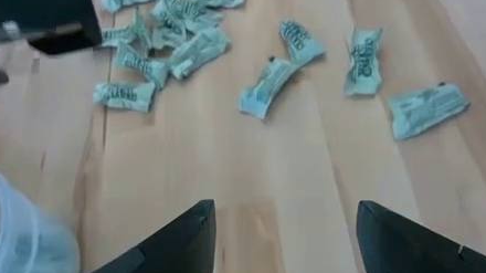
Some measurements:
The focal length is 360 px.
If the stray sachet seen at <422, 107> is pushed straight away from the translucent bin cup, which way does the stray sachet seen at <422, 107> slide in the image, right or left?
right
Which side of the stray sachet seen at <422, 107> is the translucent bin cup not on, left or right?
right
